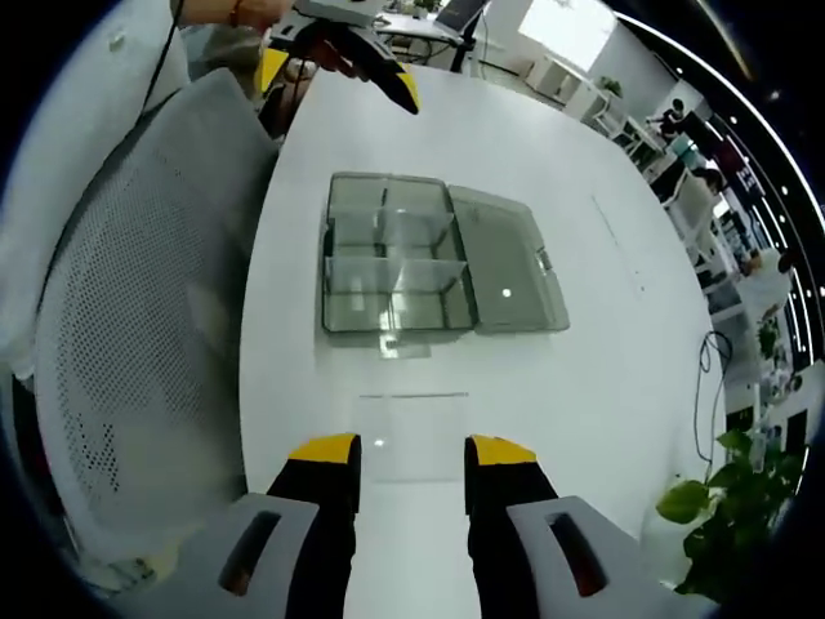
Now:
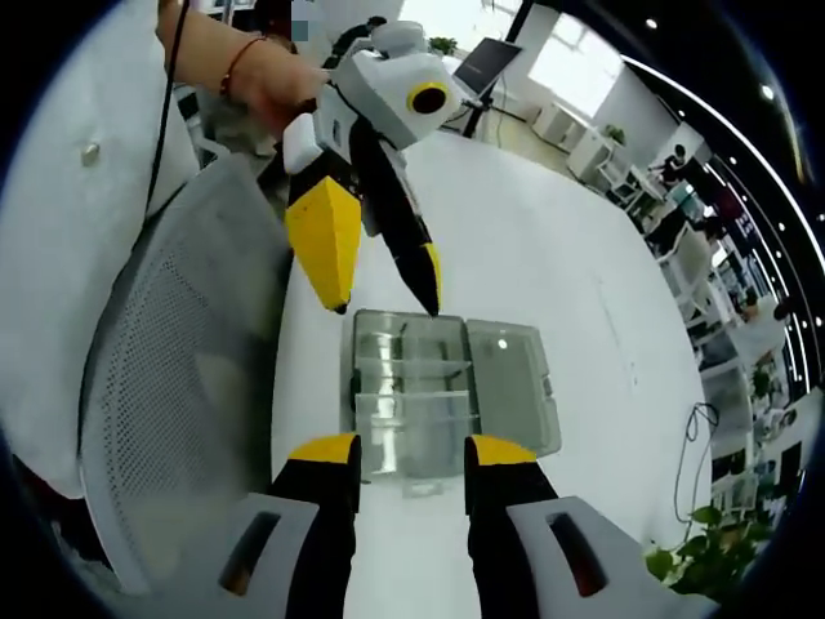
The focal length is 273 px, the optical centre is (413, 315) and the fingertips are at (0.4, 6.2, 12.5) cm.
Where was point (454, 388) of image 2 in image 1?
[441, 257]
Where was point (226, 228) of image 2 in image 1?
[216, 132]
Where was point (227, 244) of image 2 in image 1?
[216, 146]
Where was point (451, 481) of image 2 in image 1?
[441, 347]
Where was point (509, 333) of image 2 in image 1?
[498, 206]
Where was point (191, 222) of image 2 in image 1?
[185, 121]
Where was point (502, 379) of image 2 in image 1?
[492, 245]
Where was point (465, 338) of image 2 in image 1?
[449, 203]
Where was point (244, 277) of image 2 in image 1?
[229, 183]
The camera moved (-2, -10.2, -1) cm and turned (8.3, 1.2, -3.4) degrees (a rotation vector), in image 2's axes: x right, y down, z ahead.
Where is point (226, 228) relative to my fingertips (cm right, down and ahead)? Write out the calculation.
In image 1: (216, 132)
Lens distortion: too large to triangulate
Depth ≈ 21.6 cm
Right of the camera ≈ -18.7 cm
Down from the camera ≈ -8.6 cm
Offset = (right, down, depth) - fingertips = (-18.7, -8.6, 21.6) - (0.4, 6.2, 12.5) = (-19.1, -14.8, 9.1) cm
Would the fingertips close on that exact spot? no
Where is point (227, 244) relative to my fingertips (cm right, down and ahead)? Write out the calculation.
In image 1: (216, 146)
Lens distortion: too large to triangulate
Depth ≈ 22.1 cm
Right of the camera ≈ -18.7 cm
Down from the camera ≈ -7.1 cm
Offset = (right, down, depth) - fingertips = (-18.7, -7.1, 22.1) - (0.4, 6.2, 12.5) = (-19.1, -13.3, 9.6) cm
Would the fingertips close on that exact spot? no
